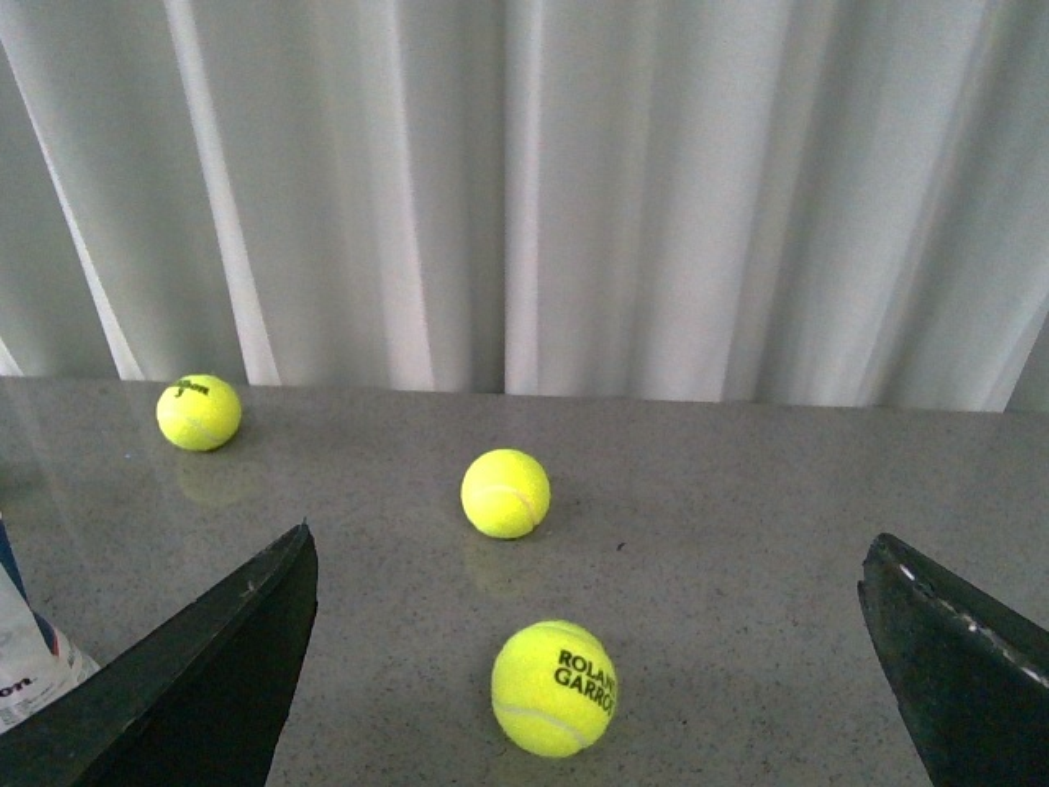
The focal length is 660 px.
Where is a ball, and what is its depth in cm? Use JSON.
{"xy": [558, 687], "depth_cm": 32.8}
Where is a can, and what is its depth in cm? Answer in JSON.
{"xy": [27, 656], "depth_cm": 29.6}
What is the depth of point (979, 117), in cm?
56.2
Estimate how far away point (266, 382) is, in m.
0.711
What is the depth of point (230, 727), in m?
0.077
